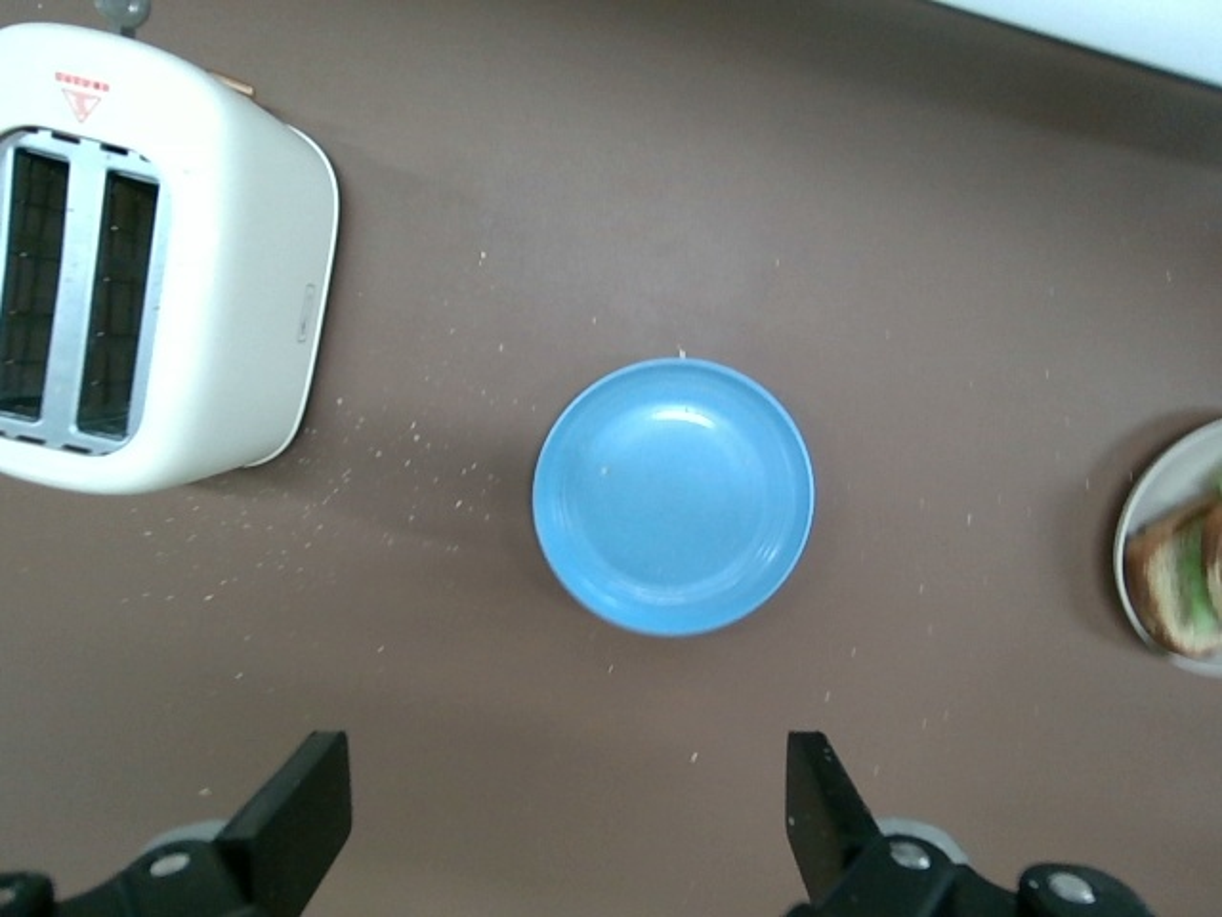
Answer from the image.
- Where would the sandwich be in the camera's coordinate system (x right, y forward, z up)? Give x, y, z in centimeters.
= (40.1, 52.8, -6.6)
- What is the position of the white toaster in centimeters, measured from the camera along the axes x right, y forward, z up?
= (-21.1, 34.8, 11.9)
